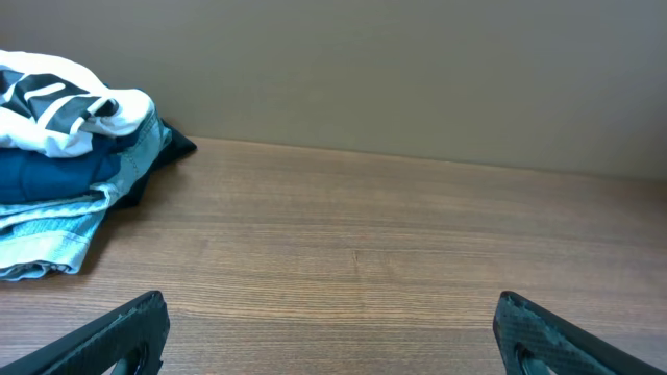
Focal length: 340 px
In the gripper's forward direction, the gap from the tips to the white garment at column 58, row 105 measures 25 centimeters.
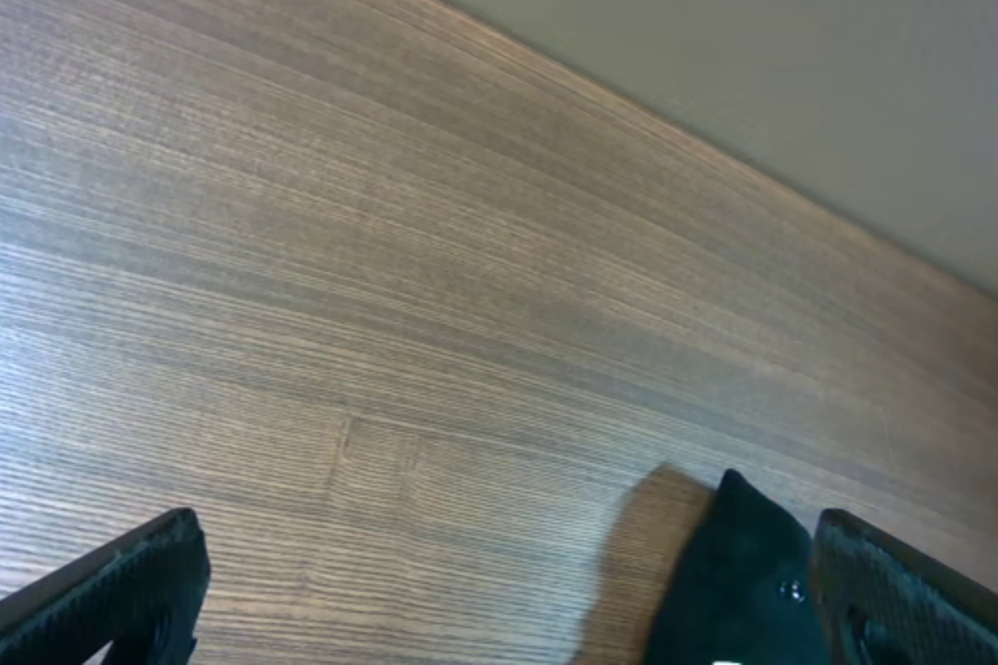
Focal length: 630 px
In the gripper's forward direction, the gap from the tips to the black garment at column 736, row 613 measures 19 centimeters.
